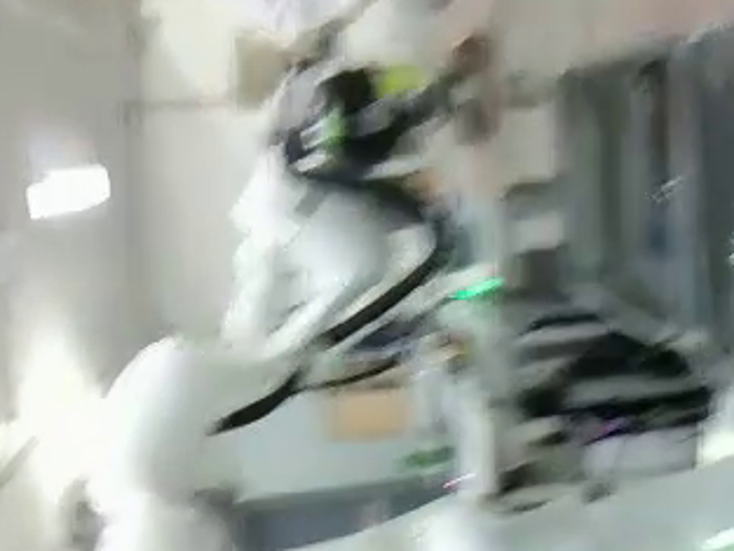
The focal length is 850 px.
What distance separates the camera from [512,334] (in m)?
2.205

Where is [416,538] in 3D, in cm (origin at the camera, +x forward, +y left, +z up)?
(84.4, -4.7, -27.0)

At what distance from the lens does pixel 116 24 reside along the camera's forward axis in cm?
554.6

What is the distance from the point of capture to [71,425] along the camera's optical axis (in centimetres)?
383.1

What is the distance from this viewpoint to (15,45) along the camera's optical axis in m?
3.733

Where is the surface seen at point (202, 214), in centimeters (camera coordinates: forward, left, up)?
(576.2, 113.1, 42.9)

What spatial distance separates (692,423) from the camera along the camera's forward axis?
2.331m

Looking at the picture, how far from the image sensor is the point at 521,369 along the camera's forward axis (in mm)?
2442

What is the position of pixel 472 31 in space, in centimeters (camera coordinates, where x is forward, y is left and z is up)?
(234.4, -28.4, 70.0)

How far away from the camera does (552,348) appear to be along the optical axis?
2.584 meters

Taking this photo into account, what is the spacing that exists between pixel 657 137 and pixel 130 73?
5393 mm

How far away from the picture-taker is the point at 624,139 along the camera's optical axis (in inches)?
31.86

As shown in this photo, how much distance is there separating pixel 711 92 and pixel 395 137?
333mm

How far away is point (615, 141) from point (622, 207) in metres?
0.067

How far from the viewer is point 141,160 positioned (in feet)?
18.779

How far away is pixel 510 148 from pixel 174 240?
4022mm
